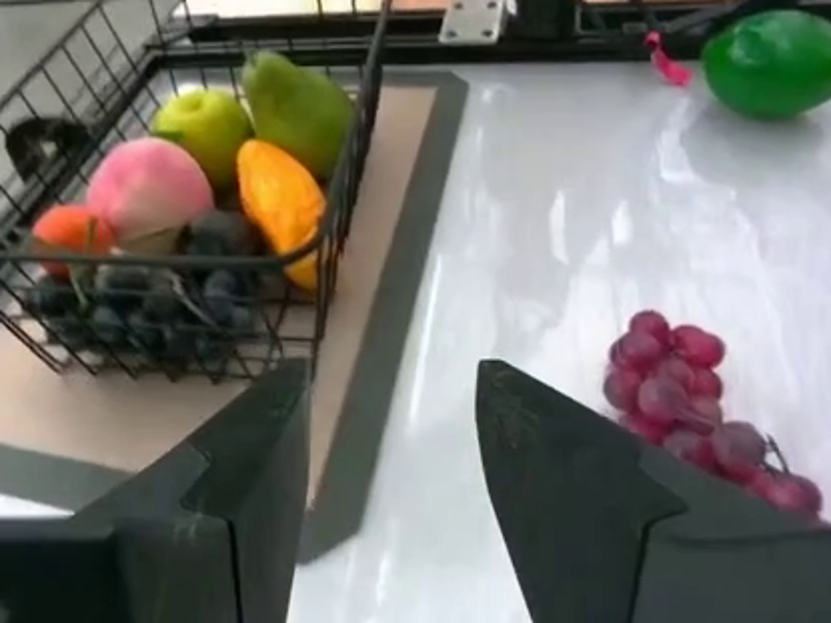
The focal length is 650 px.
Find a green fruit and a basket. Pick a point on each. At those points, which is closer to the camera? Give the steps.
Green fruit: at (777, 59), depth ≈ 40.8 cm
Basket: at (177, 315), depth ≈ 33.8 cm
Comparison: 33.8 < 40.8
Closer to the camera: basket
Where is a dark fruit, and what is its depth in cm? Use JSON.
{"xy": [701, 349], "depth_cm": 29.2}
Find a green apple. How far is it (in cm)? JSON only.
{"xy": [203, 123], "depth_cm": 44.3}
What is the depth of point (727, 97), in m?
0.43
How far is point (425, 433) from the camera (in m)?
0.33
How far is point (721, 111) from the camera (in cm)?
45.7
